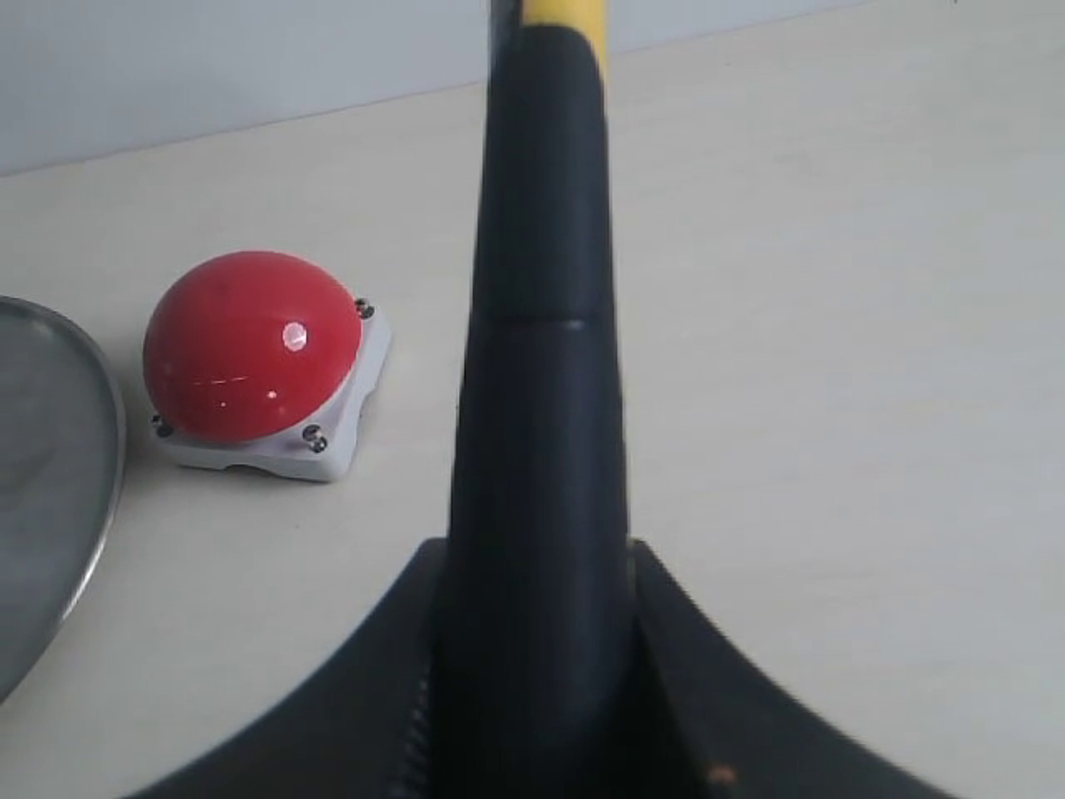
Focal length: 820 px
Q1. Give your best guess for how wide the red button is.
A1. 9.7 cm.

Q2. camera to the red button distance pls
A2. 32.5 cm.

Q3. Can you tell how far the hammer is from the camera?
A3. 9.1 cm.

